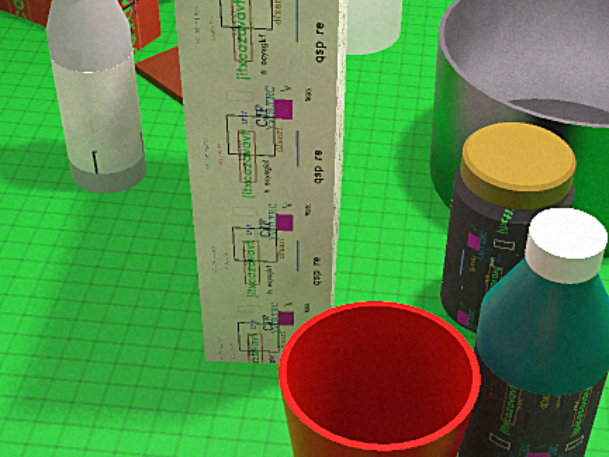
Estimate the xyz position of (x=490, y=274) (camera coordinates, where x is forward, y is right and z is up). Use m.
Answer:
(0.554, 0.094, -0.023)

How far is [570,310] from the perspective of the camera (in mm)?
422

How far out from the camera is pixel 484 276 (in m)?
0.556

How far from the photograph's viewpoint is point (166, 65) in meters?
0.779

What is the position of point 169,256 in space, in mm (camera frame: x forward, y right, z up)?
(637, -76, -16)

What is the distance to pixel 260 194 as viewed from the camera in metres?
0.501

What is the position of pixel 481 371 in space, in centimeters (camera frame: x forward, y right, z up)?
(45.5, 7.4, -6.0)

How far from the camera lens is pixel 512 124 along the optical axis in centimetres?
55.8

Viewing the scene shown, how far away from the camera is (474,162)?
0.533 m

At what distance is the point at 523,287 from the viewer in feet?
1.406

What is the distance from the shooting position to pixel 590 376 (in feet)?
1.426

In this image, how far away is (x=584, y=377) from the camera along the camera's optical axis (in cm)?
43.3
